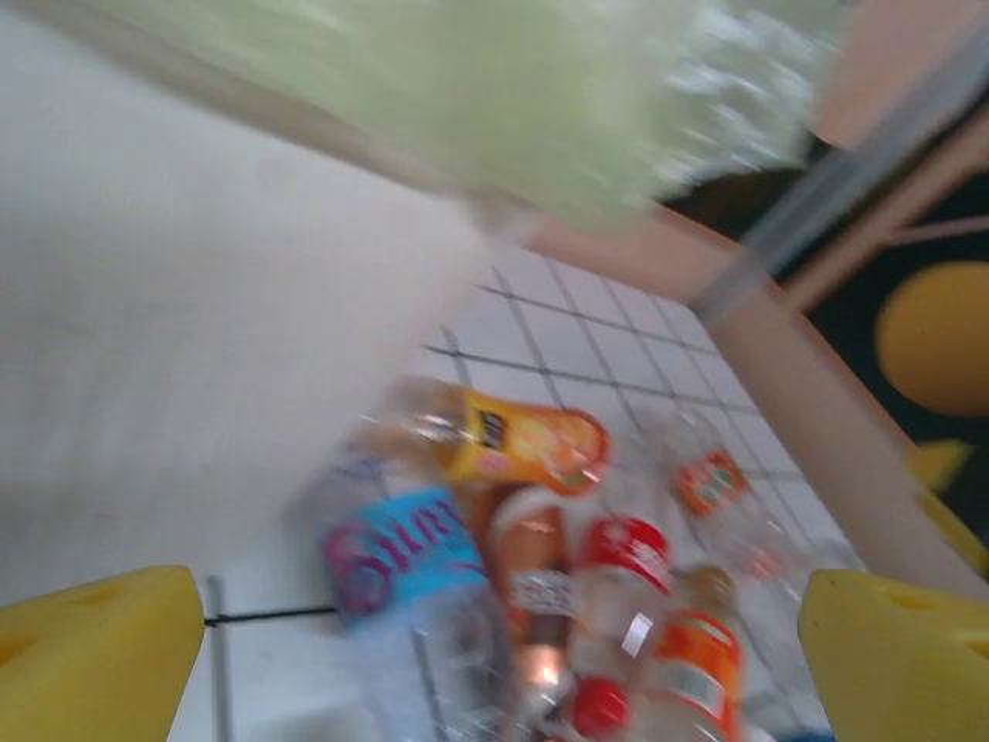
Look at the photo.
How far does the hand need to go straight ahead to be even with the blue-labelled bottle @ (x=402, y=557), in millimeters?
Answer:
The blue-labelled bottle @ (x=402, y=557): 136 millimeters.
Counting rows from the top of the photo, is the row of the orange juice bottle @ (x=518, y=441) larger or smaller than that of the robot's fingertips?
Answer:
The row number is smaller for the orange juice bottle @ (x=518, y=441).
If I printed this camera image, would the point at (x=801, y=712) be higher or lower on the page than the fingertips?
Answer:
The point at (x=801, y=712) is lower in the camera image.
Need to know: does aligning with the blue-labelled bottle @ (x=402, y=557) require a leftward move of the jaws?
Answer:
Yes
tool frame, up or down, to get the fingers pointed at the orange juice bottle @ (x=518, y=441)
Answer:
It's down in the gripper's frame.
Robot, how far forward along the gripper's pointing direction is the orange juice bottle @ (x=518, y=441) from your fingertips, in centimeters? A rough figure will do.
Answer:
Around 26 centimeters forward.
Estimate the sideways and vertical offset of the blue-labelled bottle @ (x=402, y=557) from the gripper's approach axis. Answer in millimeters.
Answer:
You'd move 41 millimeters left and 119 millimeters down.
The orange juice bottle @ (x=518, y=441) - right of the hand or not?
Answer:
Yes
